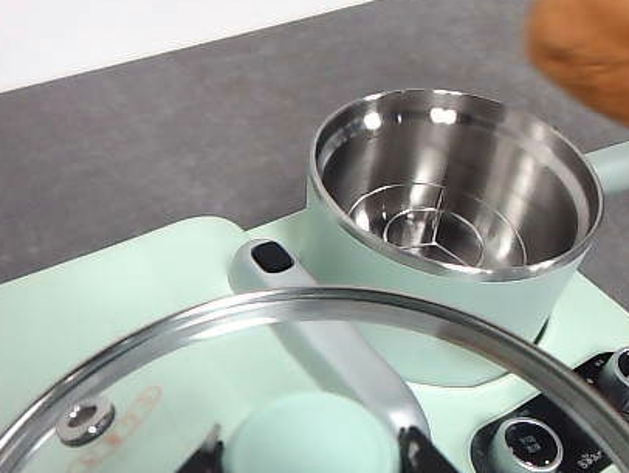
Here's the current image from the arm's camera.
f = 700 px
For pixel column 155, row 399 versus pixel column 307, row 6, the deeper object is pixel column 307, row 6.
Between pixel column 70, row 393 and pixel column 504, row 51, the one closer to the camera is pixel column 70, row 393.
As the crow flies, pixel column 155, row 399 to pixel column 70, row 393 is 6.2 in.
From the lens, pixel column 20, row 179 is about 22.1 in away.
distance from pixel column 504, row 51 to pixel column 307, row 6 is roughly 8.6 in
